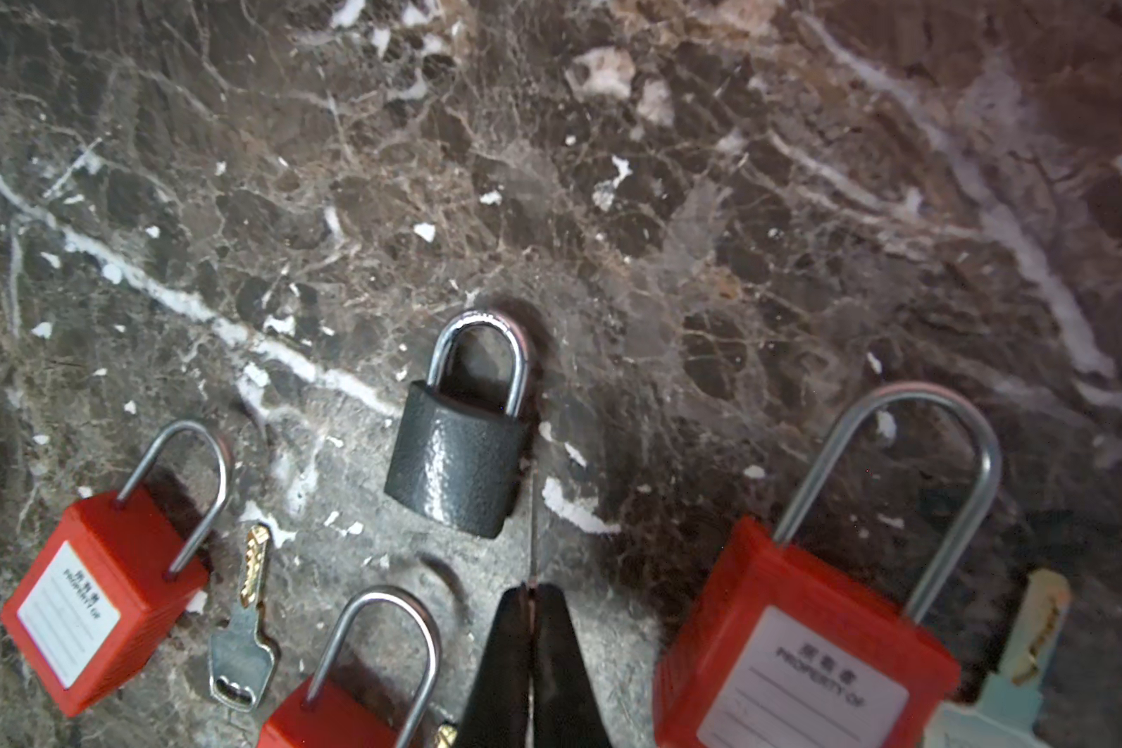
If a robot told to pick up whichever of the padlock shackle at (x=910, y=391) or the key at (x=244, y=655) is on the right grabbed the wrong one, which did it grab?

the key

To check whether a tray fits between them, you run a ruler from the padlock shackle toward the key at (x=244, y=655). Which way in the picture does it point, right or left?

left

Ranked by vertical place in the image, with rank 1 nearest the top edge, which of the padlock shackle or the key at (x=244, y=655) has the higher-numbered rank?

the key

